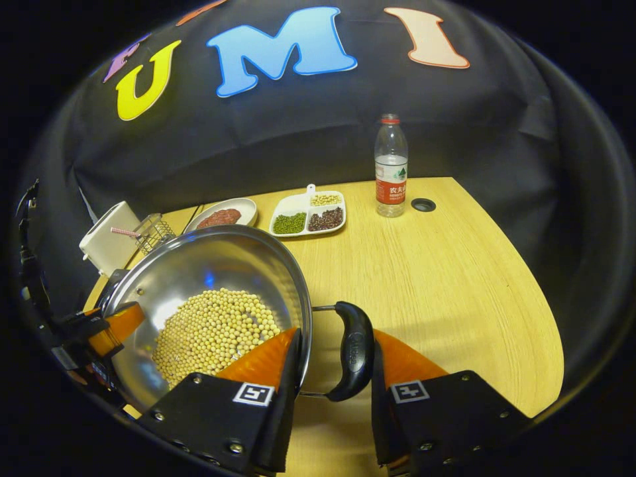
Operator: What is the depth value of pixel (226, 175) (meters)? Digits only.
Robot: 0.581
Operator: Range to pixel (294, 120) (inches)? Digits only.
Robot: 18.0
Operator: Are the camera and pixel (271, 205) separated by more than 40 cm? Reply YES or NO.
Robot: YES
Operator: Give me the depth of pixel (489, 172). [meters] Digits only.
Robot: 0.452
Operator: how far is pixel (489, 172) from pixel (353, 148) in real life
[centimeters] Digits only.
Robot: 42.3
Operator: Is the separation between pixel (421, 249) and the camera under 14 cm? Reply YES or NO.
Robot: NO
